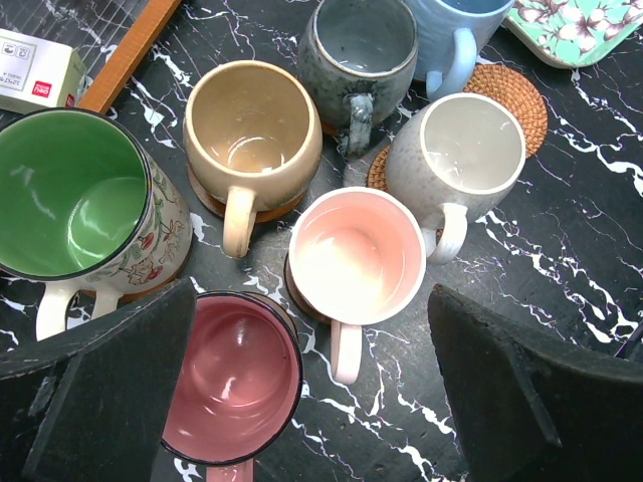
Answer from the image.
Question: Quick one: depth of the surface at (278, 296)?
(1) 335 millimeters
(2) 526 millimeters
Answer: (1)

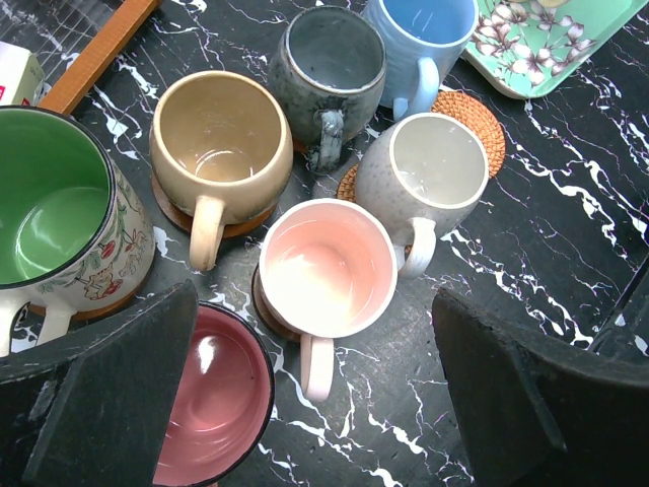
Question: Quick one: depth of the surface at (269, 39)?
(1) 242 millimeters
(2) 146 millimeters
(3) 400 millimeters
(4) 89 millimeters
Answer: (3)

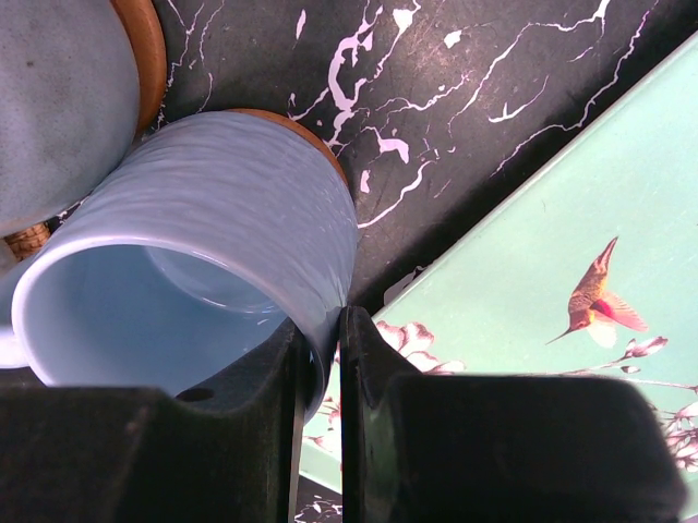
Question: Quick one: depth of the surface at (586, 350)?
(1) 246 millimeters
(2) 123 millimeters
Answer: (1)

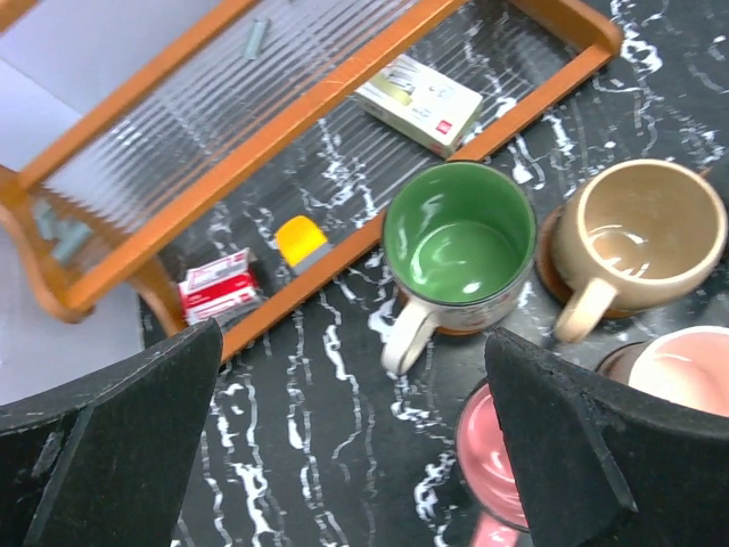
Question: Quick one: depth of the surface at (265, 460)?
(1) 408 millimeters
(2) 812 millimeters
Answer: (1)

